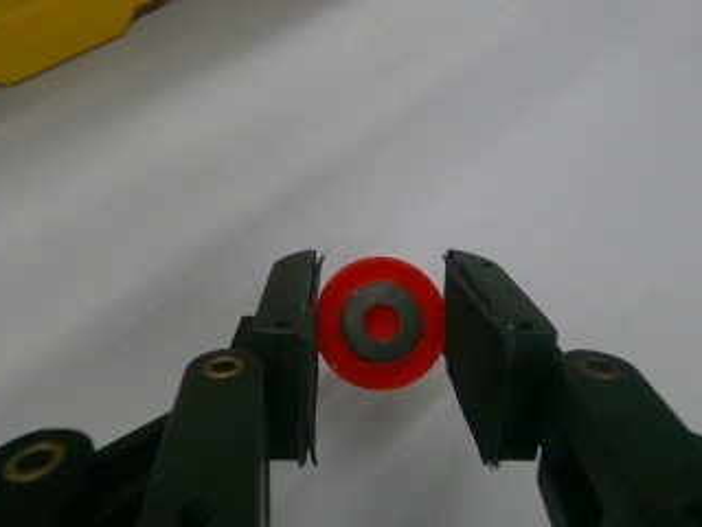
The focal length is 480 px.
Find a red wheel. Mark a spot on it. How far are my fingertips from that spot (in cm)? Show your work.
Where the fingertips would meet: at (372, 295), depth ~ 11.4 cm
Red wheel: at (380, 308), depth ~ 9.2 cm
Ahead = object depth - fingertip depth = 9.2 - 11.4 = -2.2 cm
Right of the fingertips ~ 0.0 cm
Down from the fingertips ~ 0.1 cm
Total distance = sqrt(ahead**2 + right**2 + down**2) = sqrt((-2.2)**2 + 0.0**2 + 0.1**2) = 2.2 cm
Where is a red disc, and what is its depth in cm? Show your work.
Position in the image: (374, 376)
Opposite edges: (380, 258), (380, 389)
Size in the image = 389 - 258 = 131 px
Physical size ~ 2.5 cm
Depth = focal length * physical size / size in the image = 480 * 2.5 / 131 = 9.2 cm
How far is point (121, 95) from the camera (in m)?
0.180
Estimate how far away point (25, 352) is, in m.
0.134
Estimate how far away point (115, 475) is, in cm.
6.3
